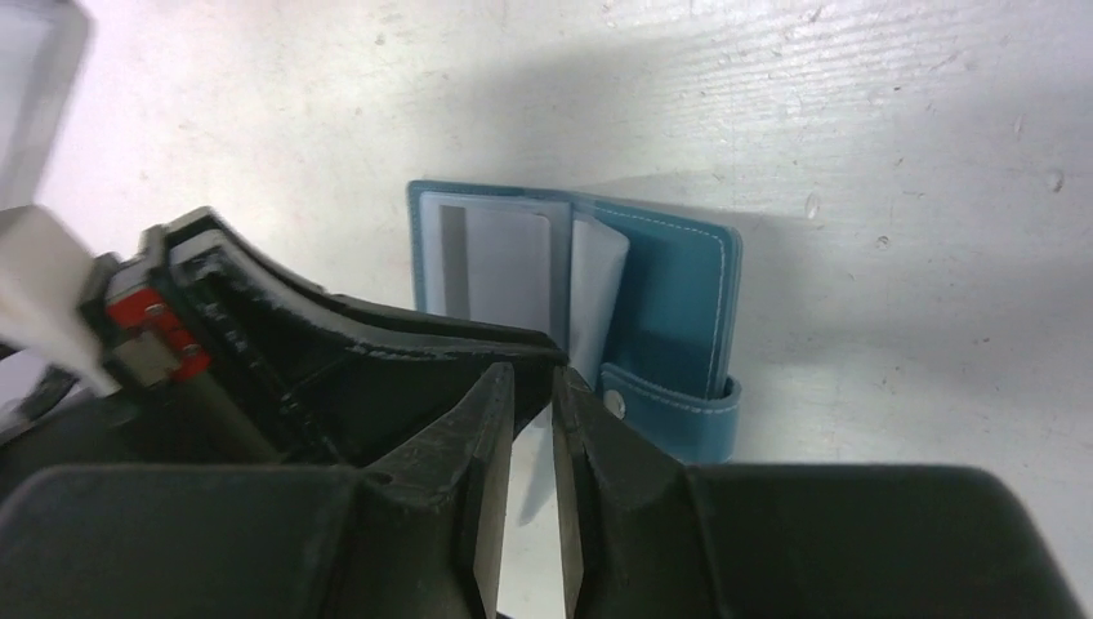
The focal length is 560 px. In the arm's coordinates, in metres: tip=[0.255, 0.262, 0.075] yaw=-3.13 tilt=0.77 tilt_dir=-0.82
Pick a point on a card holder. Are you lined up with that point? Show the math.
Card holder: pixel (601, 271)
Where the gripper would land if lowered vertically: (624, 315)
Offset right in the image ≈ -0.008 m
Offset up in the image ≈ 0.015 m
Image right, in the arm's axes = (cos(yaw), sin(yaw)) = (cos(-3.13), sin(-3.13)) = (-1.000, -0.012)
Image up, in the arm's axes = (-sin(yaw), cos(yaw)) = (0.012, -1.000)
Move = offset right × image right + offset up × image up = -0.008 × (-1.000, -0.012) + 0.015 × (0.012, -1.000) = (0.008, -0.015) m
New position = tip + move = (0.255, 0.262) + (0.008, -0.015) = (0.263, 0.247) m
Distance to move = √(0.008² + (-0.015)²) = 0.017 m
Lined up (within 0.02 m)? 0.017 < 0.02, so yes
